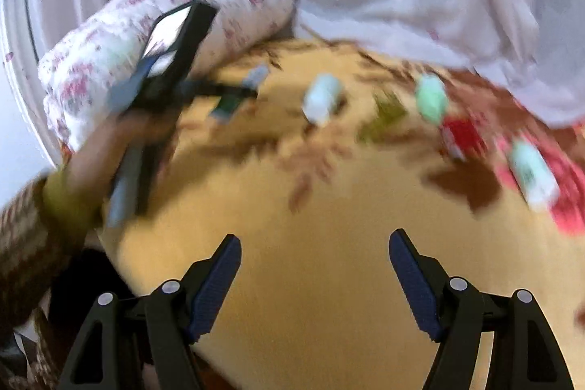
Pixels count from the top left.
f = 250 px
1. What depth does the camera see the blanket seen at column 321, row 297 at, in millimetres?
About 150 millimetres
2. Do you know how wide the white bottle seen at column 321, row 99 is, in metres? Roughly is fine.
About 0.05 metres
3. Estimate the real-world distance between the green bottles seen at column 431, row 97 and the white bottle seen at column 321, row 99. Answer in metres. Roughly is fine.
About 0.16 metres
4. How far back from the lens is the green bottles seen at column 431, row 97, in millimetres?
About 313 millimetres
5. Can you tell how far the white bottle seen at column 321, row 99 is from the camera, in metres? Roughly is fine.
About 0.32 metres
